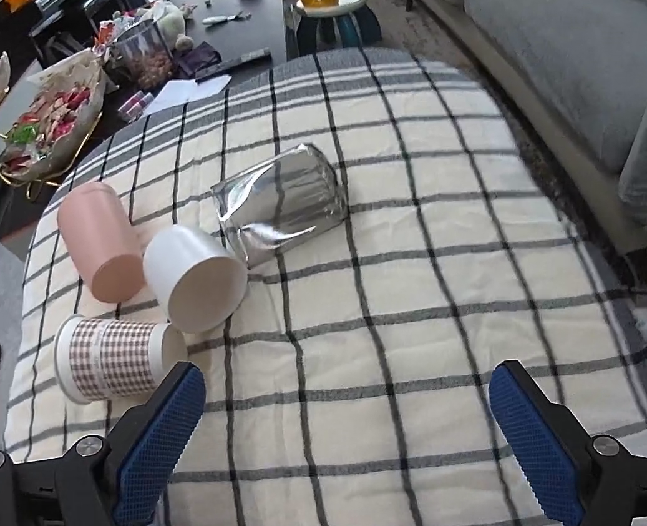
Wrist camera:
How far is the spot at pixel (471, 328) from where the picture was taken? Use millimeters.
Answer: The spot at pixel (471, 328) appears at a camera distance of 252 millimeters.
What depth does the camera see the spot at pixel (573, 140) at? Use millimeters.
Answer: The spot at pixel (573, 140) has a depth from the camera of 624 millimeters.
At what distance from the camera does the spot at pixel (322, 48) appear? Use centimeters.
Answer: The range from the camera to the spot at pixel (322, 48) is 134.8 centimeters.
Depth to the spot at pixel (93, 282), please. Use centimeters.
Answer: Relative to the camera, the spot at pixel (93, 282) sits at a depth of 28.4 centimeters.
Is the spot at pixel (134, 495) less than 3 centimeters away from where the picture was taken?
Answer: no
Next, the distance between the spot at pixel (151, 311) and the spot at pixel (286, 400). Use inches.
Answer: distance from the spot at pixel (151, 311) to the spot at pixel (286, 400) is roughly 5.9 inches
